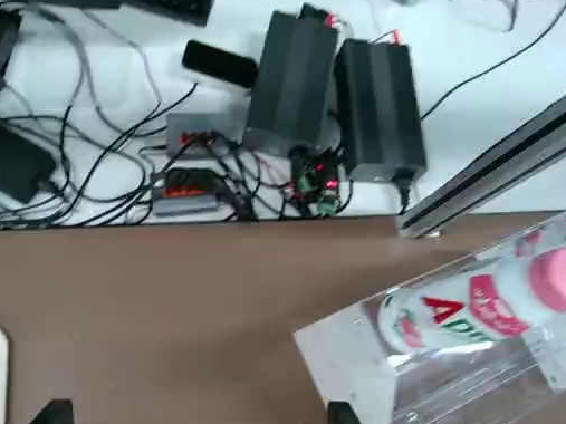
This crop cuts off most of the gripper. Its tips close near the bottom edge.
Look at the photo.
Query: Report the distance the bottle near (x=500, y=297) lies ahead of the fingertips along the gripper's heading. Use metres.
Result: Roughly 0.147 metres.
Query: How far does the TCP still need to travel forward to reach the level of the pink cap near (x=555, y=271)? Use metres.
Result: About 0.113 metres, forward only.
Query: What left-right shift would put the TCP in line with the bottle near (x=500, y=297)? Use metres.
Result: Probably 0.195 metres right.
Query: pointing at the pink cap near (x=555, y=271): required horizontal and vertical move
Use metres.
Result: The offset is 0.206 metres right and 0.034 metres up.
